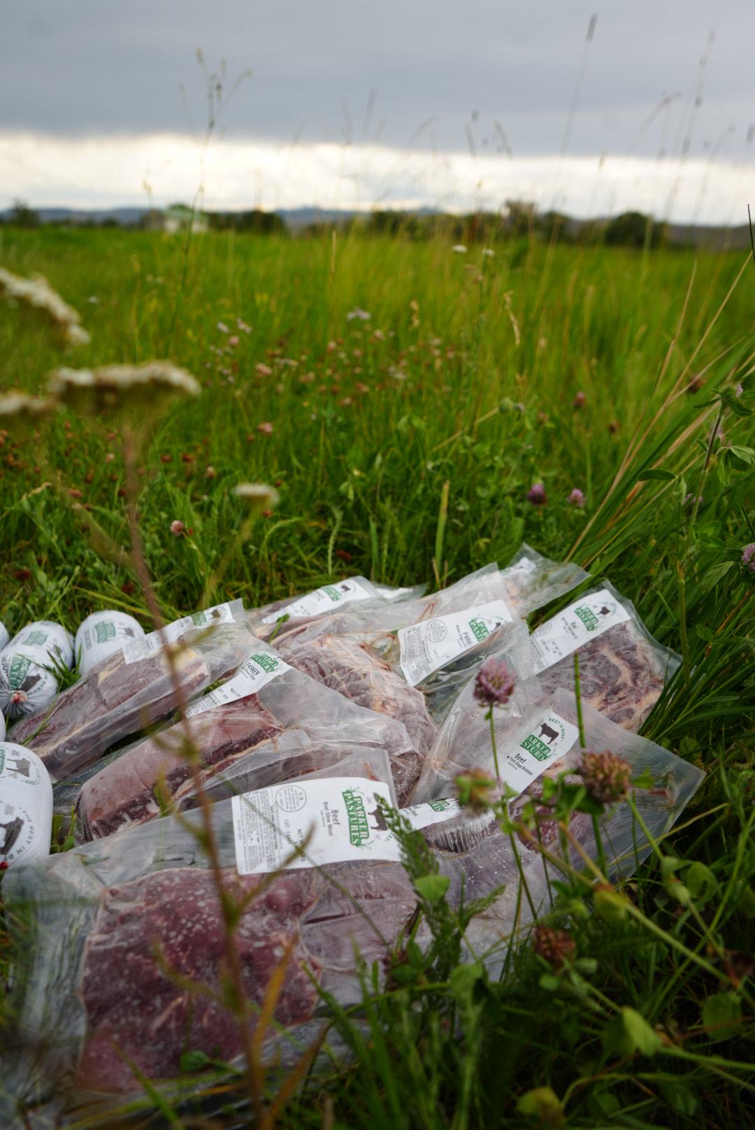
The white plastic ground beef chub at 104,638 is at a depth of 0.85m.
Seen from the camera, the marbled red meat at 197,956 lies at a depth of 0.53m.
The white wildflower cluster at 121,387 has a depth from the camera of 0.41m.
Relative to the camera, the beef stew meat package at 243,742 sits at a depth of 0.68m.
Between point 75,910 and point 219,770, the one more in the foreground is point 75,910.
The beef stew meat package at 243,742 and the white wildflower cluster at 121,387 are 0.33m apart.
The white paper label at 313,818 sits 0.60m from the camera.
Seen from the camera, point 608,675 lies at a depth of 0.76m.
